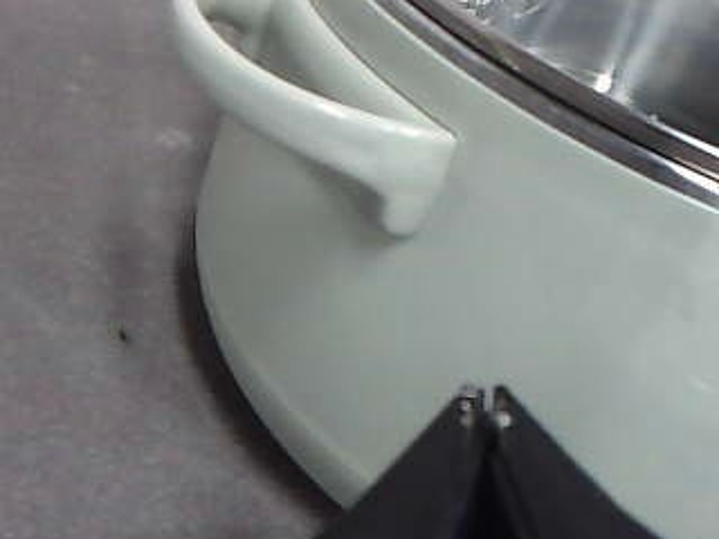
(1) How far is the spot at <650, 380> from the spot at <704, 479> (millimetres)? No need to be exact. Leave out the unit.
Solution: 26
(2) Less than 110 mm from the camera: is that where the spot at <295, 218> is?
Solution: Nope
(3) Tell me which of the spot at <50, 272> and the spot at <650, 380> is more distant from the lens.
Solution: spot at <50, 272>
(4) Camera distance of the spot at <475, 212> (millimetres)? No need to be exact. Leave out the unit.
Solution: 196
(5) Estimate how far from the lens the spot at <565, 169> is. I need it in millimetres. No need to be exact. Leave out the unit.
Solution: 181
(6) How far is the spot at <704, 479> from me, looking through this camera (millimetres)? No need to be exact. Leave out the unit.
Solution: 202
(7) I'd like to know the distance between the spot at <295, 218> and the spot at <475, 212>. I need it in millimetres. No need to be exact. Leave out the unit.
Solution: 54
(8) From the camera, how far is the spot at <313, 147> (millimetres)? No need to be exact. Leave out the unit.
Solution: 193
